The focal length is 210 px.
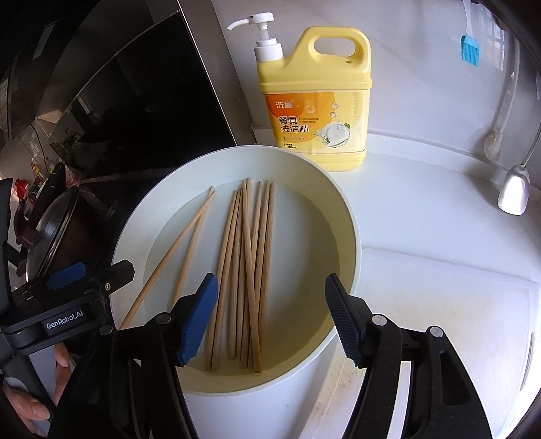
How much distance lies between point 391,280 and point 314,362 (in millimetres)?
122

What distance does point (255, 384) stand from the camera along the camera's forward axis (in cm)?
12.4

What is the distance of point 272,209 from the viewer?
0.862 ft

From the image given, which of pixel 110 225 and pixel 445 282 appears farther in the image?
pixel 110 225

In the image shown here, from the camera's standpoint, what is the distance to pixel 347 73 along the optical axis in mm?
169

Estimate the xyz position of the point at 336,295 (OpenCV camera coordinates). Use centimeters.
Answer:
(3.1, 3.1, 9.2)

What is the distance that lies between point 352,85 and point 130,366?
0.948 ft

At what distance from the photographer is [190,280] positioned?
236 millimetres

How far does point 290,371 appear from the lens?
12.0cm

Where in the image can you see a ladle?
(514,188)

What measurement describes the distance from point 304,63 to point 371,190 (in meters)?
0.199

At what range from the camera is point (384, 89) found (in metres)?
0.226

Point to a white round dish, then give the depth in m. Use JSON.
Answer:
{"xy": [351, 243], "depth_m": 0.174}

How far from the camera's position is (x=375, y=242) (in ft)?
0.777

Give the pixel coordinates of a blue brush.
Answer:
(470, 47)

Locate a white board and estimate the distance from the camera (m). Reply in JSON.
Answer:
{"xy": [440, 304], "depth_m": 0.167}

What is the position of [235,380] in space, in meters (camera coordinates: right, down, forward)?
(-0.033, 0.139, 0.153)

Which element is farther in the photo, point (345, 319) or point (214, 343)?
point (214, 343)

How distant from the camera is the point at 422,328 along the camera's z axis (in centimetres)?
16.1

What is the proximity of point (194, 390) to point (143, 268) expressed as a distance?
0.199 m

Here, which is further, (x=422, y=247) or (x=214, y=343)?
(x=422, y=247)
